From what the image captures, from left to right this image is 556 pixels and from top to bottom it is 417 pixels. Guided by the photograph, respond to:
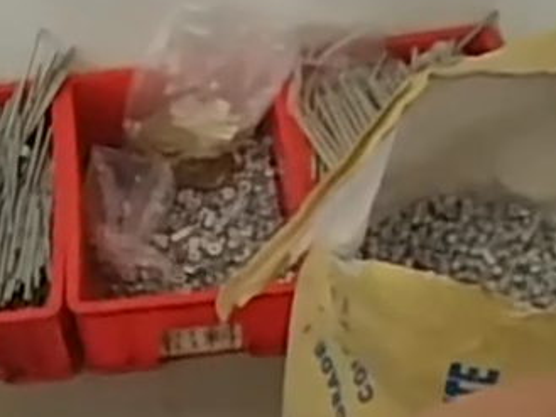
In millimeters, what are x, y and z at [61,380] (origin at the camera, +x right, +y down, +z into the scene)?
(-274, 218, 1403)

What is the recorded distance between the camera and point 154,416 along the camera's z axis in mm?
1428

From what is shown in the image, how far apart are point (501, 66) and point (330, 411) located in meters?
0.35

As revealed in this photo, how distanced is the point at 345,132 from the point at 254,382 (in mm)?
349

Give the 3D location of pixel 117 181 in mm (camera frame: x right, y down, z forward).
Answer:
(-233, -39, 1602)

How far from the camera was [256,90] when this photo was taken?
1.55 m

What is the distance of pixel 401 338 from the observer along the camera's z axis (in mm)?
820

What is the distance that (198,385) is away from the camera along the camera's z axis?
1.43 metres

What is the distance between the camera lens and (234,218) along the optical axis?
1552 mm

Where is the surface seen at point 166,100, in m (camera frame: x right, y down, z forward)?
(-0.156, -0.151, 1.549)

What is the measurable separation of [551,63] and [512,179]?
0.20 meters

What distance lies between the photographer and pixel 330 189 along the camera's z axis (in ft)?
2.59

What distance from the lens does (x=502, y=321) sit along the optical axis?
2.570 ft

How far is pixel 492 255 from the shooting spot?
1091mm

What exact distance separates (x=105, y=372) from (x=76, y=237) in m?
0.18

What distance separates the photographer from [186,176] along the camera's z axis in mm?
1588

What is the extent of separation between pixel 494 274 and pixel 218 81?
1.922ft
